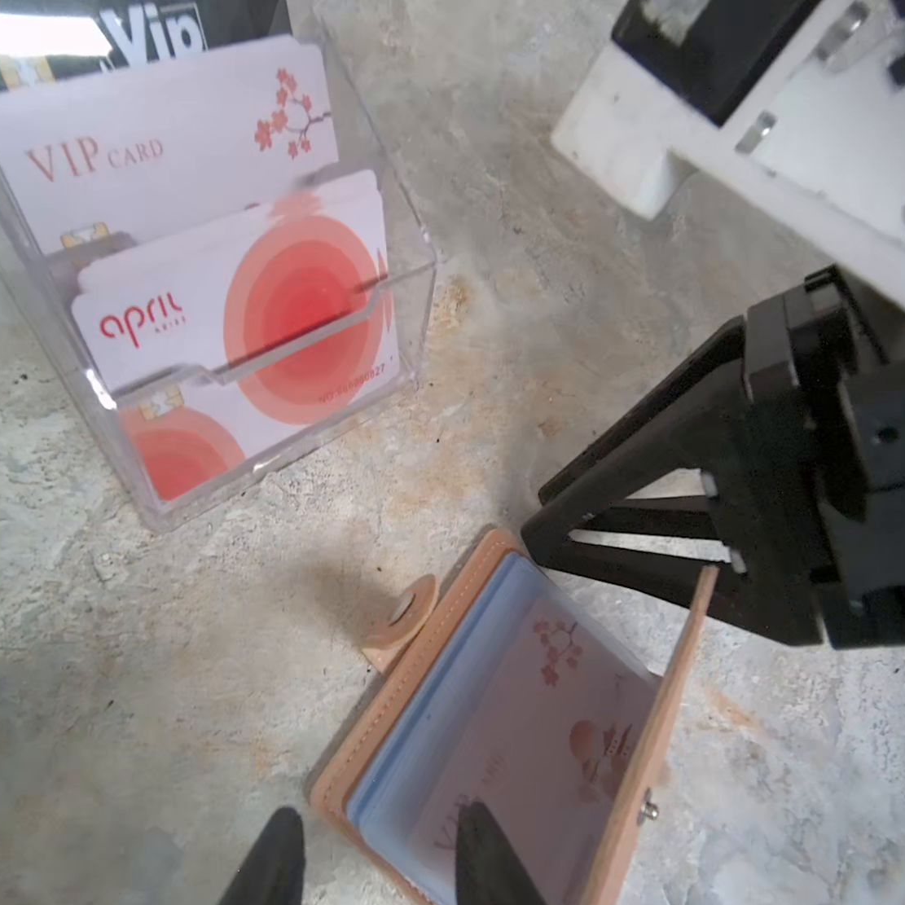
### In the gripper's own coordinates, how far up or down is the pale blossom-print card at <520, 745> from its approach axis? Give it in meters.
0.051 meters down

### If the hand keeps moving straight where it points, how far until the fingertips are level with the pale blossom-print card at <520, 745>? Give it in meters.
Approx. 0.060 meters

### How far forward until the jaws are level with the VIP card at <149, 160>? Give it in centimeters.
Approx. 9.1 centimeters

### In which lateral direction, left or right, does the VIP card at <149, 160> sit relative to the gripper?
Left

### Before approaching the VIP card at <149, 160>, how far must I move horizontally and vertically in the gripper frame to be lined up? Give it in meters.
0.056 meters to the left, 0.100 meters up

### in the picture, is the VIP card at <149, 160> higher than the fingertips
Yes

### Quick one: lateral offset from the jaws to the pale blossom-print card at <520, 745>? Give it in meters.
0.044 meters to the right

